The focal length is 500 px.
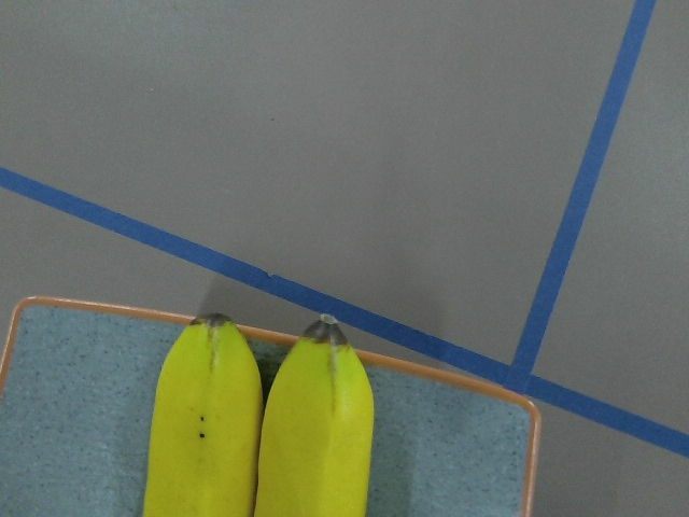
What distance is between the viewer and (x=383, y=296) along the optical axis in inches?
9.98

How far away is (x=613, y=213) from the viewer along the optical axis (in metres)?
0.252

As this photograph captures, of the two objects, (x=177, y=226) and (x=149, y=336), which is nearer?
(x=149, y=336)

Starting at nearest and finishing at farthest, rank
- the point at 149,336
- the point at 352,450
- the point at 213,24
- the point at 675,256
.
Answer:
the point at 352,450, the point at 149,336, the point at 675,256, the point at 213,24

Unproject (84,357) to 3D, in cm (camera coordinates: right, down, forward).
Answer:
(-10.5, 3.9, 20.1)

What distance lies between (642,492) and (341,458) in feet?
0.527

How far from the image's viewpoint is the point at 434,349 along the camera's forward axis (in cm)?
24.8

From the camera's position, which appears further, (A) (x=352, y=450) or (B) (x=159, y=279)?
(B) (x=159, y=279)

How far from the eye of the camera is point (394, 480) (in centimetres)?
18.7

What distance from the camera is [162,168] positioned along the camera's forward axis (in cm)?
27.2

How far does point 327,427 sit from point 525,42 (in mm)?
226

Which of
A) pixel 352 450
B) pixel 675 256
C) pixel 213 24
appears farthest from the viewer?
pixel 213 24

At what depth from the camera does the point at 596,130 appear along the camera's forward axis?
259mm

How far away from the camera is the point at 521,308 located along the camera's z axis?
24.8cm

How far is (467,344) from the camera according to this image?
9.73 inches

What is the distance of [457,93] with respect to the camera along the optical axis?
26.7 centimetres

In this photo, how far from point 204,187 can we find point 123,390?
11.3 centimetres

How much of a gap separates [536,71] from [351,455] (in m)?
0.217

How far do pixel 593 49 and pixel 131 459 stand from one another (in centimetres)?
29.9

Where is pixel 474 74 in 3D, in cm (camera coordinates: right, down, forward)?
(6.9, -10.0, 26.8)

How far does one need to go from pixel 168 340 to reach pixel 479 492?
132mm

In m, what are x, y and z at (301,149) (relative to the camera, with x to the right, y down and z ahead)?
(-0.023, -0.060, 0.268)
